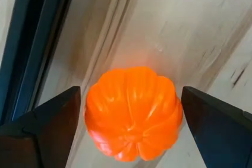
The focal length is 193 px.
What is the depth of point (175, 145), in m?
0.14
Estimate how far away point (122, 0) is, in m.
0.10
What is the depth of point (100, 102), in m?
0.09
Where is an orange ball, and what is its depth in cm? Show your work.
Position in the image: (133, 111)
Edges: (84, 118), (182, 110)
Size in pixels = sqrt((182 - 84)^2 + (118 - 110)^2) = 98 px
True size: about 5.0 cm
Depth = focal length * true size / size in pixels = 193 * 5.0 / 98 = 9.8 cm
